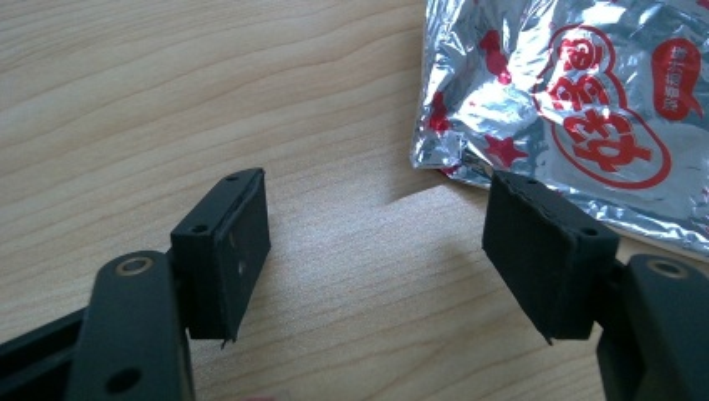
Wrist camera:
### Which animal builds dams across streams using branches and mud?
The beaver

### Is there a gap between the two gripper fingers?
Yes, the two fingers are apart.

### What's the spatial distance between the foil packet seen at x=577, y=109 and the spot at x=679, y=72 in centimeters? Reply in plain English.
The Euclidean distance from the foil packet seen at x=577, y=109 to the spot at x=679, y=72 measures 4.7 cm.

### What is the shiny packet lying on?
A light wood-grain surface

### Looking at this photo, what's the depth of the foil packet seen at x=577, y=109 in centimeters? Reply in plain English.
The foil packet seen at x=577, y=109 appears at a camera distance of 13.6 cm.

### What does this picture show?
A black two-fingered gripper is held open above a light wood-grain surface, with a shiny silver packet printed in red at the upper right.

